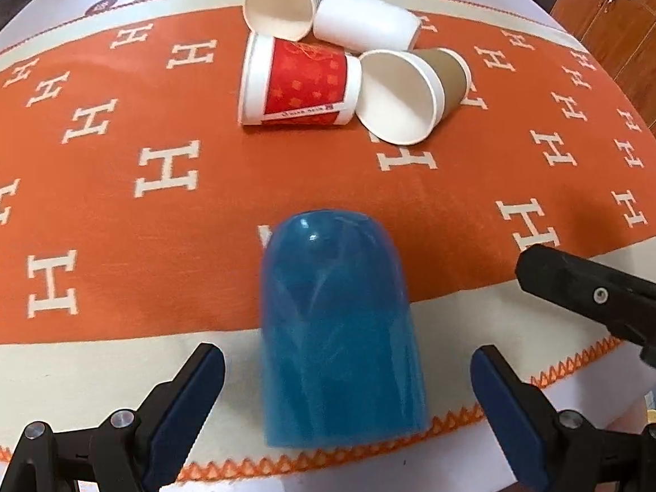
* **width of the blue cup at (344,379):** 0.068 m
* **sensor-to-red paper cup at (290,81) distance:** 0.206 m
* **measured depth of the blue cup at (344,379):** 0.140 m
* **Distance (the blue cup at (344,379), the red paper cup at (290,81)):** 0.181 m
